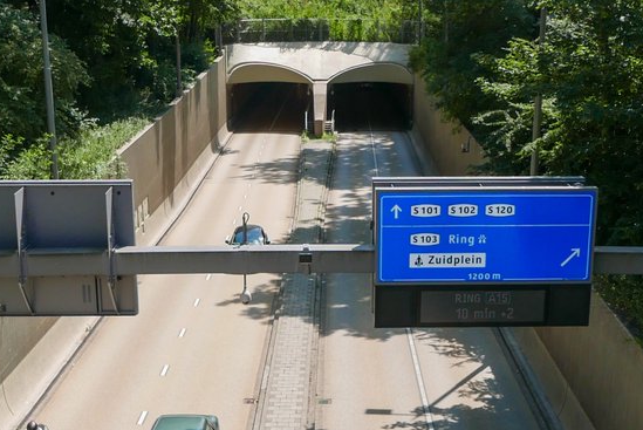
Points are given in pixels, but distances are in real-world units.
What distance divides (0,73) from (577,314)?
72.2 feet

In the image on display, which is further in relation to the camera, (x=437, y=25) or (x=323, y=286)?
(x=437, y=25)

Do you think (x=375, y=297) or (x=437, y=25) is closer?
(x=375, y=297)

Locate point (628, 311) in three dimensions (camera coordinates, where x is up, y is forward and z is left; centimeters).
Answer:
(-188, 1905, -590)

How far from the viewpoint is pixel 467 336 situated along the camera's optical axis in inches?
1131

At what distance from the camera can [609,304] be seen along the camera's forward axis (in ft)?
64.9

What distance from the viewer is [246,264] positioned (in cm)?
1288

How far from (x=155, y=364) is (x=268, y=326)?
14.7 ft

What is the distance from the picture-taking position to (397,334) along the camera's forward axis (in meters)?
28.8

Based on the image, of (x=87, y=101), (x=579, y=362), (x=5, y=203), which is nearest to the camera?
(x=5, y=203)

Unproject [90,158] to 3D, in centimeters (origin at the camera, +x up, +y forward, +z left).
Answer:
(183, 3082, 751)

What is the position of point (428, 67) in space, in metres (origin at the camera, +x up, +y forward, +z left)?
(6.28, 42.01, -4.50)

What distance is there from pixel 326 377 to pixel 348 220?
49.2ft

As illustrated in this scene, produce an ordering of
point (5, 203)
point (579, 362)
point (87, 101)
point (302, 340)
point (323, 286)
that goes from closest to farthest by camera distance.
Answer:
point (5, 203) → point (579, 362) → point (302, 340) → point (323, 286) → point (87, 101)

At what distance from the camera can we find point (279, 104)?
7154cm

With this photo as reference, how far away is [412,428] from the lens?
2230 centimetres

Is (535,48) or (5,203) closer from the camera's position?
(5,203)

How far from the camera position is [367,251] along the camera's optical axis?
13047 mm

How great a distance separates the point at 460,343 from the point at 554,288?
1528cm

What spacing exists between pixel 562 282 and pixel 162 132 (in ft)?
94.8

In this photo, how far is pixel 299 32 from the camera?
65.0 meters

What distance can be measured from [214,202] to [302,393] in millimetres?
20176

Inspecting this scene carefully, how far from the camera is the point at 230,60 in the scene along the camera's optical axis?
6289 cm
